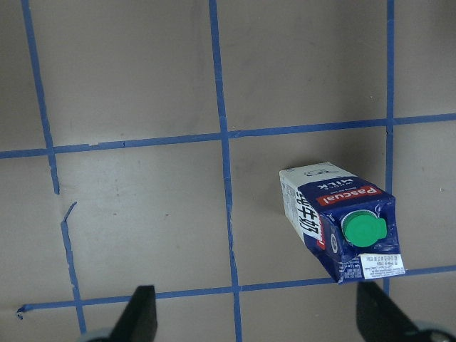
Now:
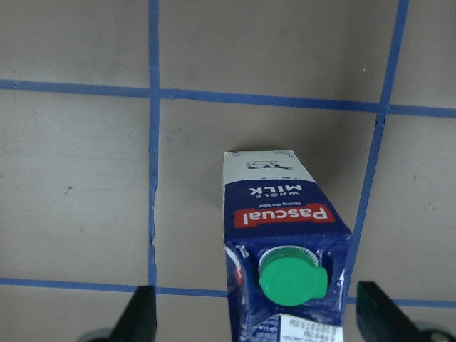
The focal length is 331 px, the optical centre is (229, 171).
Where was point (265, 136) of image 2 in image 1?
[307, 154]
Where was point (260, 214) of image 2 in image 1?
[333, 196]
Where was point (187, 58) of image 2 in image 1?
[245, 107]
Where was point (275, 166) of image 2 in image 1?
[325, 171]
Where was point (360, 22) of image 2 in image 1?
[363, 65]
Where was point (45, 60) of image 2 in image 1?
[145, 123]
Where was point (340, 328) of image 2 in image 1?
[399, 255]
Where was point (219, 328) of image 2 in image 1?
[291, 315]
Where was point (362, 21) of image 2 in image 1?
[364, 64]
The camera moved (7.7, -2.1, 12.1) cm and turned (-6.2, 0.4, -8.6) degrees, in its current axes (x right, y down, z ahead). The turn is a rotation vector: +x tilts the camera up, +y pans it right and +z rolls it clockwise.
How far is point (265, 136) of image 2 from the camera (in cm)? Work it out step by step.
Same point in image 1: (307, 154)
Lens distortion: small
Without the rotation = (307, 154) rotated by (6.2, -0.4, 8.6) degrees = (310, 130)
Parallax in x = 310 - 265 = 45 px
Pixels from centre = 310 - 229 = 81 px
Depth = (focal length × move right - pixels from centre × move ahead) / parallax = (331 × 7.7 - 81 × 12.1) / 45 = (2548.7 - 980.1) / 45 = 1568.6 / 45 = 34.9 cm
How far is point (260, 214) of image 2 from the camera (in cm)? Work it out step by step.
Same point in image 1: (333, 196)
Lens distortion: small
Without the rotation = (333, 196) rotated by (6.2, -0.4, 8.6) degrees = (328, 175)
Parallax in x = 328 - 260 = 68 px
Pixels from centre = 328 - 229 = 99 px
Depth = (focal length × move right - pixels from centre × move ahead) / parallax = (331 × 7.7 - 99 × 12.1) / 68 = (2548.7 - 1197.9) / 68 = 1350.8 / 68 = 19.9 cm
